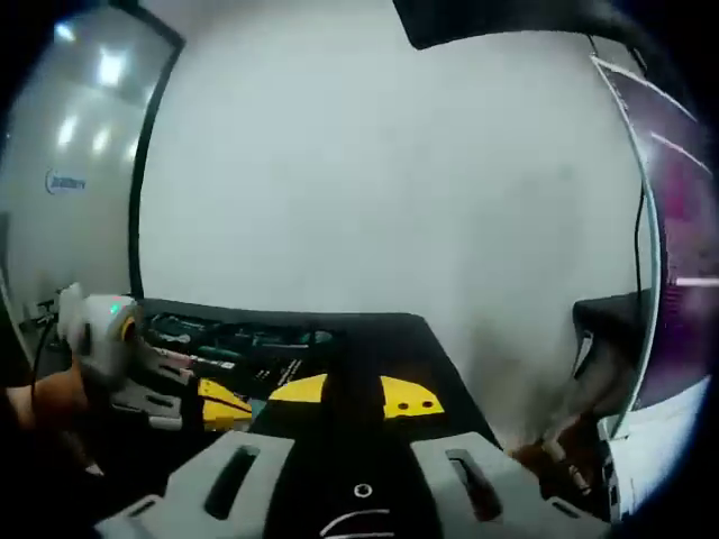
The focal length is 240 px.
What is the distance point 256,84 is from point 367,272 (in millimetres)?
832

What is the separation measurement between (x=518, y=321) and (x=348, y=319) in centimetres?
59.6

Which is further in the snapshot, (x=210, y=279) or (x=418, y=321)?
(x=210, y=279)

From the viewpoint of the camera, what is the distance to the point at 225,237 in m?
0.730

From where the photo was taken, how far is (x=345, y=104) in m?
0.639

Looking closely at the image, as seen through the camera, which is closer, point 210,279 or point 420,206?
point 420,206

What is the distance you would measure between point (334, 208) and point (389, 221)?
0.550 ft

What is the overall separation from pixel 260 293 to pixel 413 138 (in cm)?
70.2

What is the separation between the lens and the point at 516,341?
690mm

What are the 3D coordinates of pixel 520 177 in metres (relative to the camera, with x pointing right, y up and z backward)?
(0.546, 0.301, -0.617)

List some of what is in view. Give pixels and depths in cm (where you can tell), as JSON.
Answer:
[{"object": "black chair", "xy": [612, 337]}, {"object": "white wall", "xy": [371, 168], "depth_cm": 66.4}, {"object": "glass panel", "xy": [67, 146]}]

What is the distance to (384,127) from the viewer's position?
25.23 inches

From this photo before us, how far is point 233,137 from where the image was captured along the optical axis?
0.682 metres

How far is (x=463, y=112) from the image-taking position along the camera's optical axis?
605 mm

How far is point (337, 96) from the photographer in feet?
2.087

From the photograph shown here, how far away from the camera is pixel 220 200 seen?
71.5 cm

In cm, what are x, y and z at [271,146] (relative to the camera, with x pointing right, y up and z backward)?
(-28.7, 40.3, -67.7)

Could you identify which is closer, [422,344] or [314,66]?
[422,344]
